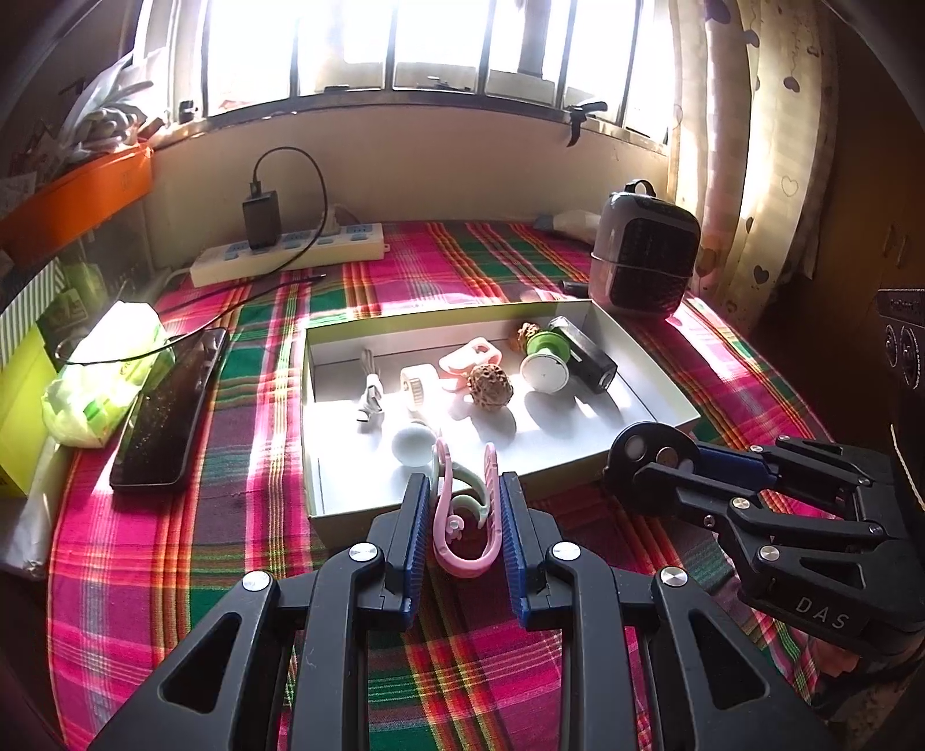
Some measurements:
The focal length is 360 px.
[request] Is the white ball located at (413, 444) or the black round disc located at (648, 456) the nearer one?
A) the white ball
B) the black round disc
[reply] B
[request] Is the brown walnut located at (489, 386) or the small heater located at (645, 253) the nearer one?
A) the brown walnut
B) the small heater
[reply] A
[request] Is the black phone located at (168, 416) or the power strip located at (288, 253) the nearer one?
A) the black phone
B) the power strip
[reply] A
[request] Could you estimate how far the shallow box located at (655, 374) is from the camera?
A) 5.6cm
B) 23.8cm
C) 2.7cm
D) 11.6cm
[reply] B
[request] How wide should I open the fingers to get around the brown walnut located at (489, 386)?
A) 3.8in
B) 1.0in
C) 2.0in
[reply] B
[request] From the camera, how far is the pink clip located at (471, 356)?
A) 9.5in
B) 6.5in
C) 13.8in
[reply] A
